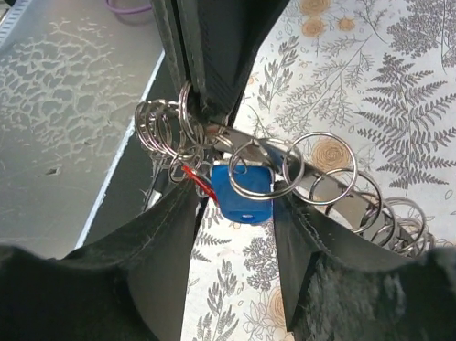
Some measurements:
How far must I translate sideways so my jaws align with the blue key?
Should be 3 millimetres right.
